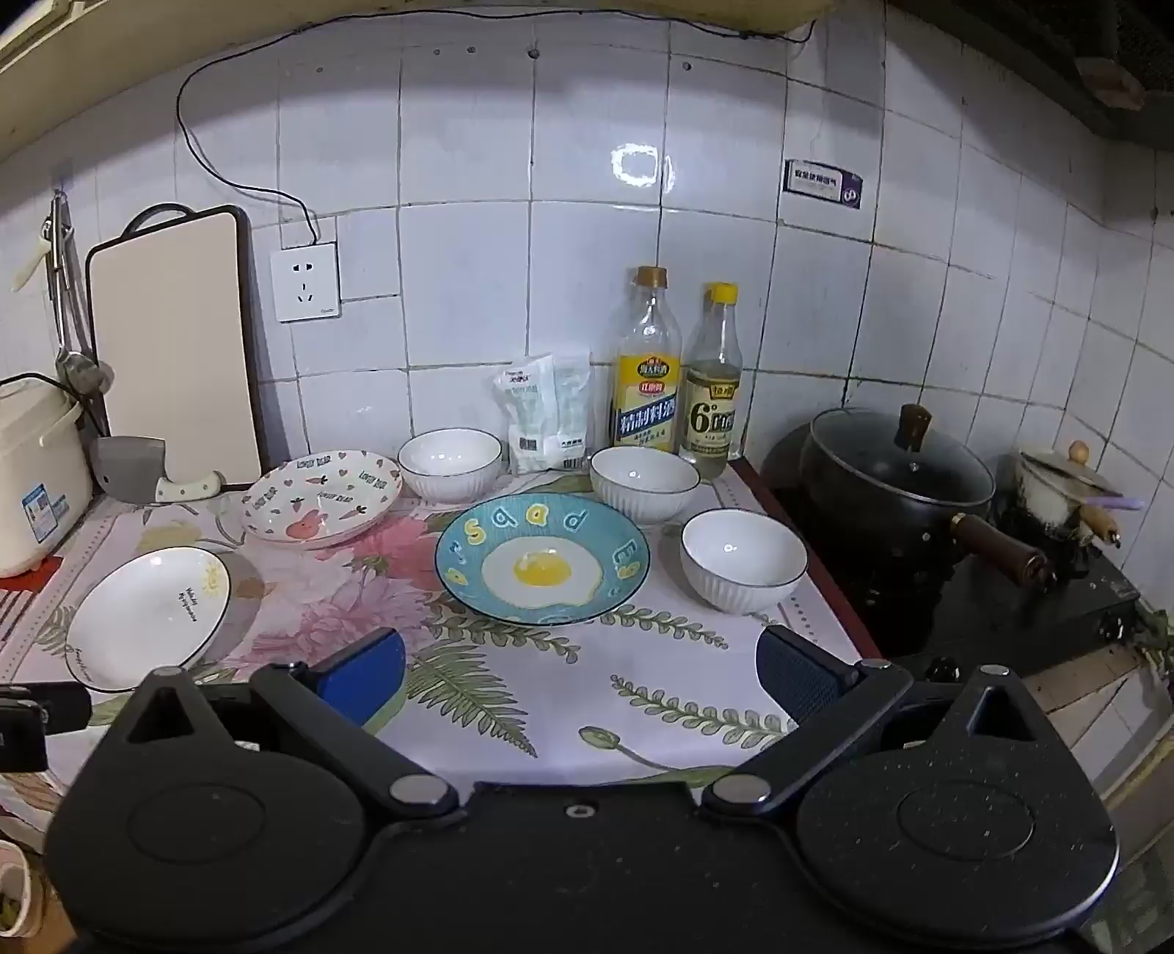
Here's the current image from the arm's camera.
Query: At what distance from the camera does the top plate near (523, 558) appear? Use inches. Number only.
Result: 21.3
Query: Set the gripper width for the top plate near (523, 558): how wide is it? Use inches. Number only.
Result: 7.8
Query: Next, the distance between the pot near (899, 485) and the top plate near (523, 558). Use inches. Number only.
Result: 16.2
